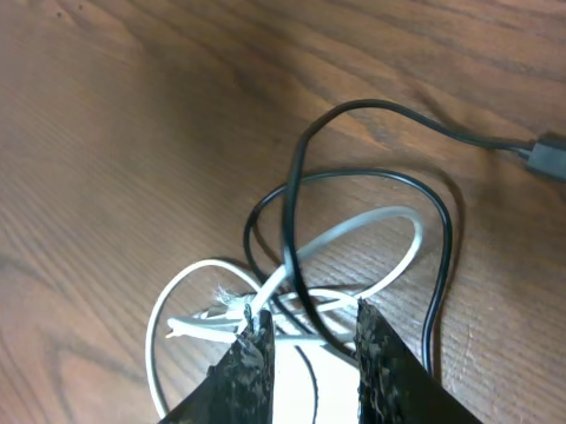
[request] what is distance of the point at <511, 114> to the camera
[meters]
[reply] 0.155 m
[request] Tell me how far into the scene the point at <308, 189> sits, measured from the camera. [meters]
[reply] 0.196 m
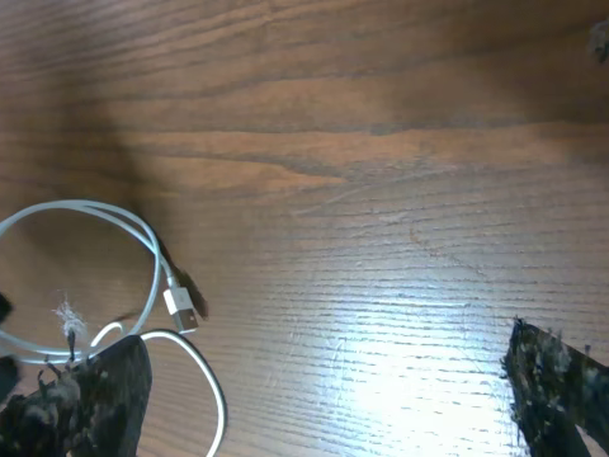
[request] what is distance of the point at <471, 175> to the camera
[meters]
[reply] 0.168 m
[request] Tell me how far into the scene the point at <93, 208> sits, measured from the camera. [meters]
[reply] 0.270 m
